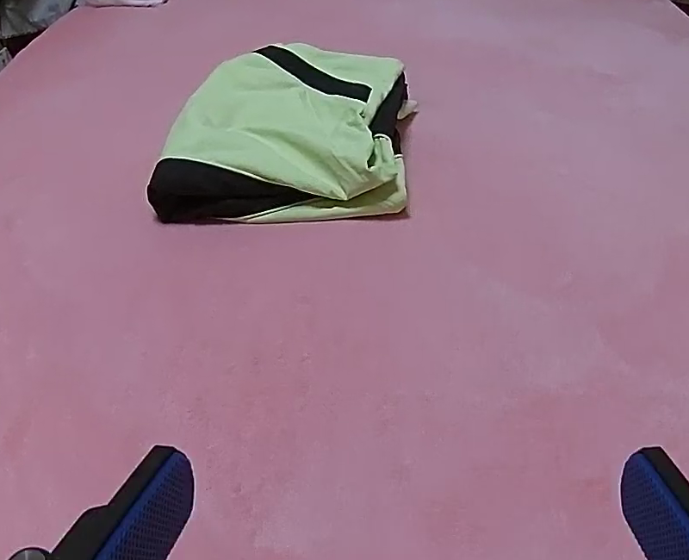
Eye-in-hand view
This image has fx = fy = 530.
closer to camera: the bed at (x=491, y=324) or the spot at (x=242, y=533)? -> The spot at (x=242, y=533).
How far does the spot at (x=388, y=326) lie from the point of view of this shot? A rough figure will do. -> It's roughly 17 inches from the lens.
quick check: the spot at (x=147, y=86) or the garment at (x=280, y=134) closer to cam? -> Closer: the garment at (x=280, y=134)
